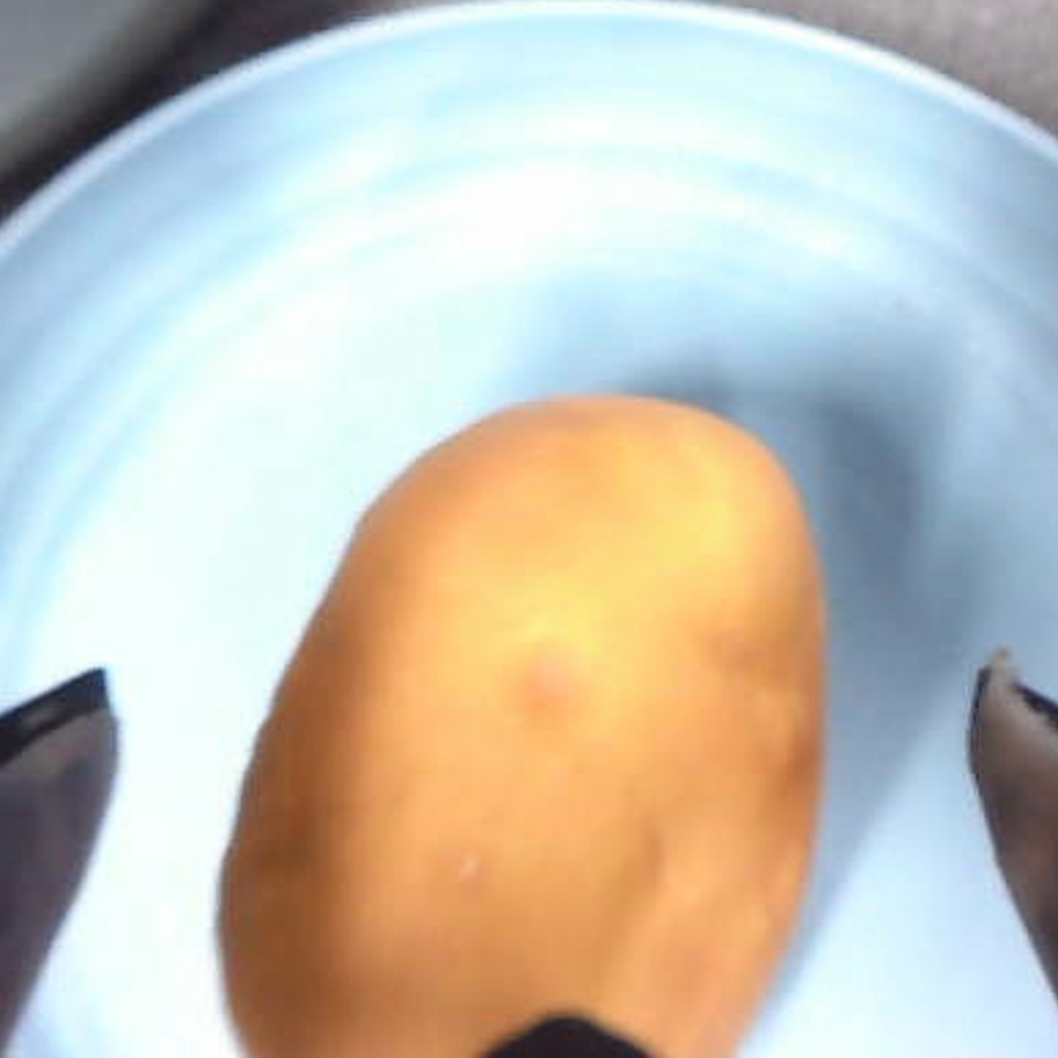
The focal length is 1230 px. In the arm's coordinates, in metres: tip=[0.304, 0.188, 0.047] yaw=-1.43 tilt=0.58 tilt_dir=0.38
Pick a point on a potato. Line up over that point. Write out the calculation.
Potato: at (539, 744)
Where the gripper would land: (545, 701)
Error right in the picture ≈ 0.003 m
Error up in the picture ≈ -0.003 m
Picture right, in the arm's axes = (cos(yaw), sin(yaw)) = (cos(-1.43), sin(-1.43)) = (0.140, -0.990)
Picture up, in the arm's axes = (-sin(yaw), cos(yaw)) = (0.990, 0.140)
Move = error right × picture right + error up × picture up = 0.003 × (0.140, -0.990) + (-0.003) × (0.990, 0.140) = (-0.003, -0.003) m
New position = tip + move = (0.304, 0.188) + (-0.003, -0.003) = (0.301, 0.185) m
Length of the move = √((-0.003)² + (-0.003)²) = 0.004 m
Lined up before moving (within 0.02 m)? 0.004 < 0.02, so yes
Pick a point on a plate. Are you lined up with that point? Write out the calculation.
Plate: at (474, 195)
Where the gripper would land: (545, 701)
Error right in the picture ≈ -0.015 m
Error up in the picture ≈ 0.069 m
Picture right, in the arm's axes = (cos(yaw), sin(yaw)) = (cos(-1.43), sin(-1.43)) = (0.140, -0.990)
Picture up, in the arm's axes = (-sin(yaw), cos(yaw)) = (0.990, 0.140)
Move = error right × picture right + error up × picture up = -0.015 × (0.140, -0.990) + 0.069 × (0.990, 0.140) = (0.066, 0.025) m
New position = tip + move = (0.304, 0.188) + (0.066, 0.025) = (0.370, 0.213) m
Length of the move = √(0.066² + 0.025²) = 0.071 m
Lined up (within 0.02 m)? 0.071 ≥ 0.02, so no
